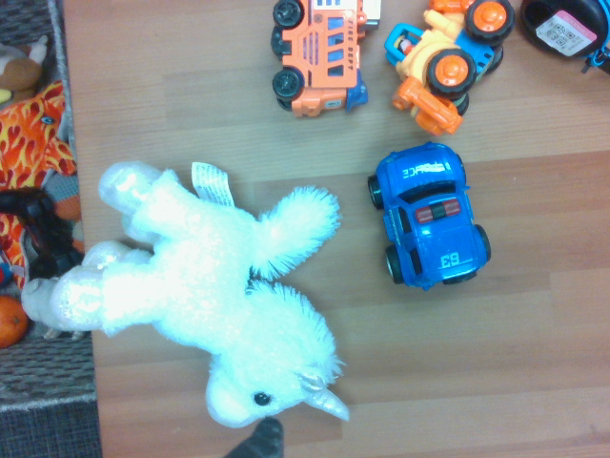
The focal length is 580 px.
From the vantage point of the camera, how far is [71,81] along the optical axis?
0.43 m

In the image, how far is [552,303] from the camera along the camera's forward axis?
427 mm

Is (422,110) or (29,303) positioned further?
(29,303)

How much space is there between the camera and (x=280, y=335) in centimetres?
38.2

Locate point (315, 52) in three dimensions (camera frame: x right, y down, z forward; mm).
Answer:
(7, -117, 383)

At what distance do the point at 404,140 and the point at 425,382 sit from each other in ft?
0.59

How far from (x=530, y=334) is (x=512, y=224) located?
0.08 meters

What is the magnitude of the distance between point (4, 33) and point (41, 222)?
29.5 cm

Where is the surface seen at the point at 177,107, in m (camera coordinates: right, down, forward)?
(-0.095, -0.091, 0.433)

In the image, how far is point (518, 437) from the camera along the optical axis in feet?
1.40

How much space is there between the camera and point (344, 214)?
0.43 meters

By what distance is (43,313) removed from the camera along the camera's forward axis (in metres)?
0.84

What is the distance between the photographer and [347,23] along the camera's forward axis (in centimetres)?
38.3

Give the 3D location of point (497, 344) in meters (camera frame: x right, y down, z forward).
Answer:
(0.142, 0.085, 0.429)

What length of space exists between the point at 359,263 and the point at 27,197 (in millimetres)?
591

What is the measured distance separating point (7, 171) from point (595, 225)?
0.78 m

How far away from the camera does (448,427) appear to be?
0.43 m

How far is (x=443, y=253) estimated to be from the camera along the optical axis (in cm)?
37.6

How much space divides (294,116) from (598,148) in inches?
8.79

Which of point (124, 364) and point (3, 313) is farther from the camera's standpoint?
point (3, 313)
